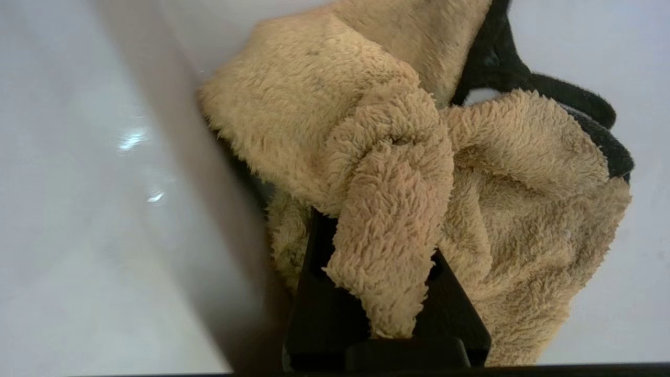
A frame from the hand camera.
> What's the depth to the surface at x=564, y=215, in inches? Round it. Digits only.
6
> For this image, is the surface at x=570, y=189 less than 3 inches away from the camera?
no
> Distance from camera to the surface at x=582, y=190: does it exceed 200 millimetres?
no
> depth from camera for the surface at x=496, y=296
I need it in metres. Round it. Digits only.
0.14
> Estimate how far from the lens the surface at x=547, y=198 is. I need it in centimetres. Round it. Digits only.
15
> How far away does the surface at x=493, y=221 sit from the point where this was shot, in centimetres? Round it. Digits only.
15
